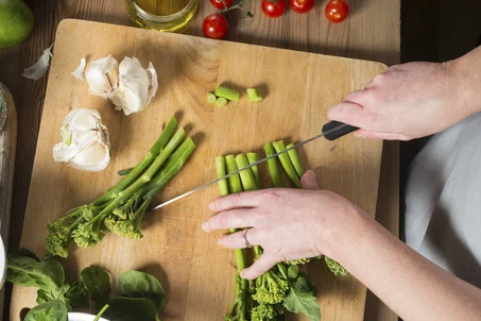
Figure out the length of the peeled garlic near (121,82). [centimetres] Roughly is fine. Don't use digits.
nine centimetres
